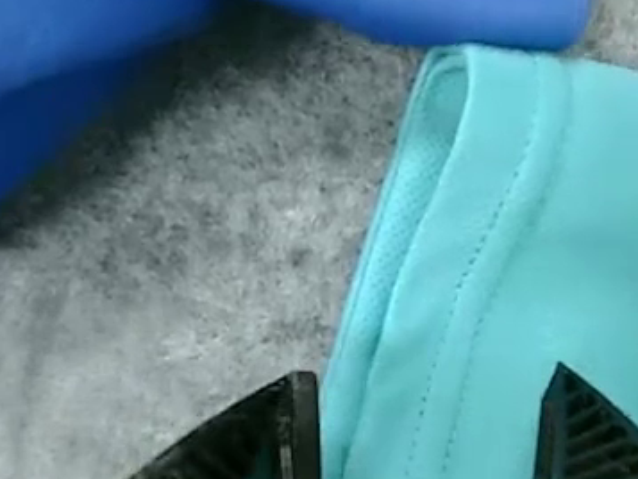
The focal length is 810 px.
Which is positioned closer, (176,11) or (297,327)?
(176,11)

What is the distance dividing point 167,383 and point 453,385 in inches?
2.14

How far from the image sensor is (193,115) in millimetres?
152

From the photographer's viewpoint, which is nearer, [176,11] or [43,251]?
[176,11]

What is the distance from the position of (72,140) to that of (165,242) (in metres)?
0.025

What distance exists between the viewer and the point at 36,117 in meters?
0.124

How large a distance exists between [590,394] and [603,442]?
1.2cm

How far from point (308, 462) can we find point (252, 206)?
2.09 inches

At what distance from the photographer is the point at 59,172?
151 millimetres

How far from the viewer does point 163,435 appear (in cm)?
14.9

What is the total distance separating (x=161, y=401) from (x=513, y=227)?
2.81 inches

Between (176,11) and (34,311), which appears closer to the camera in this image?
(176,11)

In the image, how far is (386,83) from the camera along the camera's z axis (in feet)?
0.504

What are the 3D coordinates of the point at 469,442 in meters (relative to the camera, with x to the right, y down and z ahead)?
(0.024, 0.032, 0.126)

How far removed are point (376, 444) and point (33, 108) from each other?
72 mm

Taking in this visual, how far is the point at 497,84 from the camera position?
0.416 feet

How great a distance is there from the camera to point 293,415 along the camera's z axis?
4.56 inches

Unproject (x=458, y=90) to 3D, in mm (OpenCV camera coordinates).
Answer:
(23, -24, 133)

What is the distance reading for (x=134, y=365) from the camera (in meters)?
0.150

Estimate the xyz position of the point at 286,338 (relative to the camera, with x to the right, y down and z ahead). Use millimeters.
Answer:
(-6, 18, 151)

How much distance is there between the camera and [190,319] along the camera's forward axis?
0.150 m
